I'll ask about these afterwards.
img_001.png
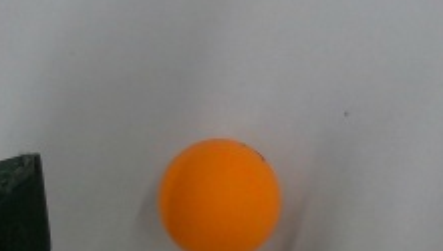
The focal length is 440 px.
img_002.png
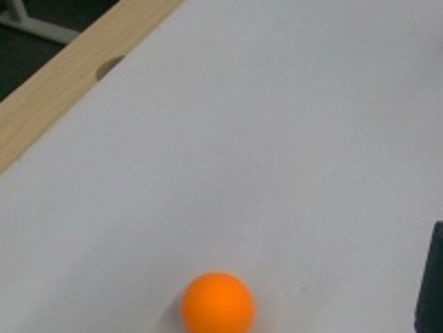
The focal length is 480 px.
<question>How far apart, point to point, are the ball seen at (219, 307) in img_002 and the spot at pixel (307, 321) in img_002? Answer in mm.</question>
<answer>61</answer>
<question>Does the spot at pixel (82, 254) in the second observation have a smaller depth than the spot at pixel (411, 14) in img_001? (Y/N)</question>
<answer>N</answer>
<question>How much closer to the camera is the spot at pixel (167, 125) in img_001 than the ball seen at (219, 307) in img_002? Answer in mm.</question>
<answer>70</answer>
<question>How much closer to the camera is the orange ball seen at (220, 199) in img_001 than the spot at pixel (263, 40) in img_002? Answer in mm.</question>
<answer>335</answer>
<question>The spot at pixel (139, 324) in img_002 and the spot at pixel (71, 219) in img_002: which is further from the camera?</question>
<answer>spot at pixel (71, 219) in img_002</answer>
